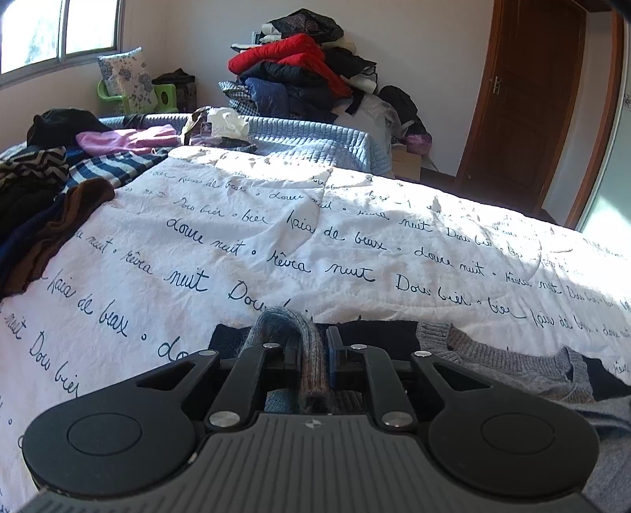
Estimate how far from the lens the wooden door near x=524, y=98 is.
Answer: 155.4 centimetres
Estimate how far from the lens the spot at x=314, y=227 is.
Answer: 33.6 centimetres
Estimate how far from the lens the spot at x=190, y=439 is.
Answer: 4.8 centimetres
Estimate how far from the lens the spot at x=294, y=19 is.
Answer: 129.8 centimetres
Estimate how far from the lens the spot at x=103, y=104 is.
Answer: 138.7 centimetres
